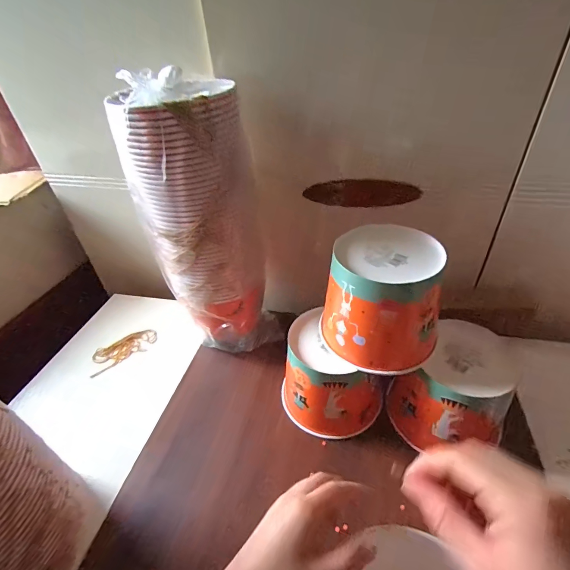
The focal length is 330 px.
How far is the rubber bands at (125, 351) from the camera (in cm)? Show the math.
Opposite edges: (95, 363), (156, 332)
Actual span ≈ 13.7 cm
Apparent span = √((156 - 95)² + (363 - 332)²) = 68 px
Distance = focal length · actual span / apparent span = 330 · 13.7 / 68 = 66.5 cm
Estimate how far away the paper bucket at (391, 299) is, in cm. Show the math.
Opposite edges: (383, 224), (383, 373)
Actual span ≈ 19.5 cm
Apparent span = 373 - 224 = 149 px
Distance = focal length · actual span / apparent span = 330 · 19.5 / 149 = 43.2 cm
